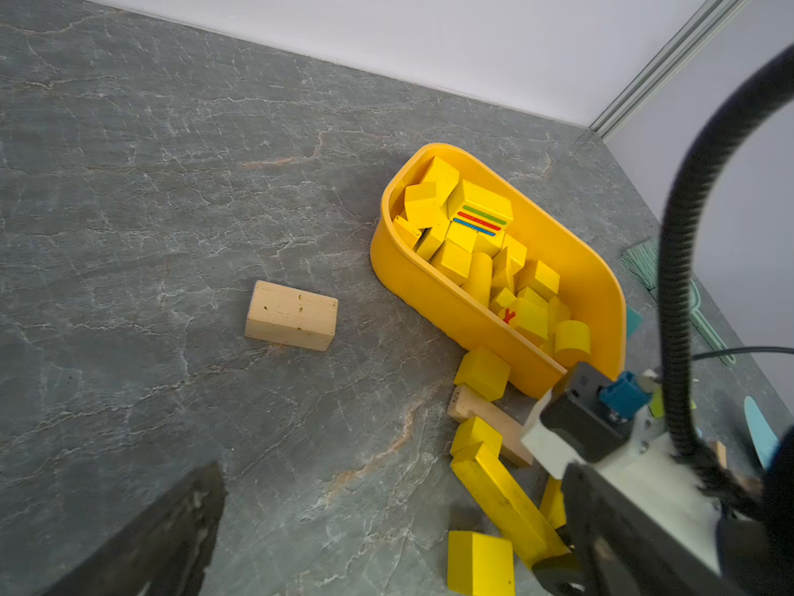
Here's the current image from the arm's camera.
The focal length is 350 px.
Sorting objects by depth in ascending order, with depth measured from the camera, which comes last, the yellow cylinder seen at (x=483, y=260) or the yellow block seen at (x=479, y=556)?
The yellow cylinder.

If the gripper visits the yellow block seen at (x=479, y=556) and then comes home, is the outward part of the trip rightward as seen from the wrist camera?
Yes.

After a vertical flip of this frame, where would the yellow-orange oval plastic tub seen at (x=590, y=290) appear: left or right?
Right.

